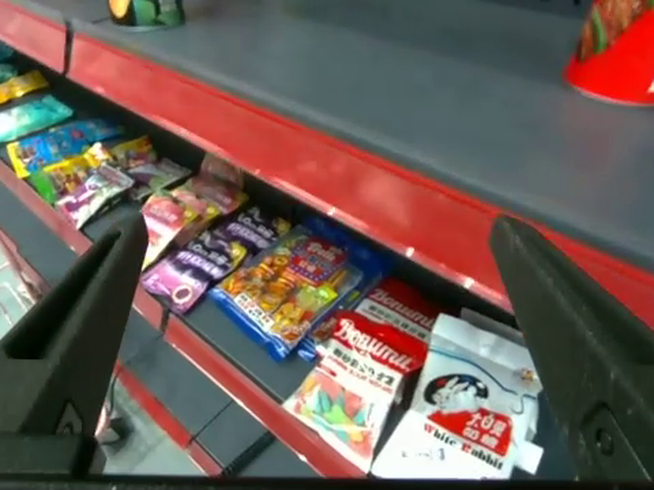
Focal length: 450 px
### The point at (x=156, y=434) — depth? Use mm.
1029 mm.

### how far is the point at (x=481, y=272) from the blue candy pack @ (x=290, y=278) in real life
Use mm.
485 mm.

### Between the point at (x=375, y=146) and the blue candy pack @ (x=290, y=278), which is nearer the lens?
The point at (x=375, y=146).

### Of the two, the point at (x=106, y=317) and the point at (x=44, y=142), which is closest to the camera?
The point at (x=106, y=317).

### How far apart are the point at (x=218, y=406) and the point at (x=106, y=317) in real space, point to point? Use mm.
981 mm.

